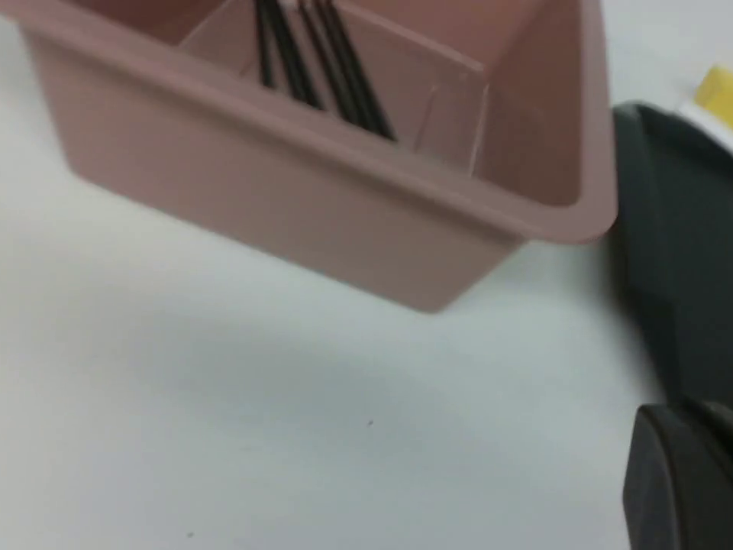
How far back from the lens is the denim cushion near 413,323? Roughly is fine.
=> No denim cushion in view.
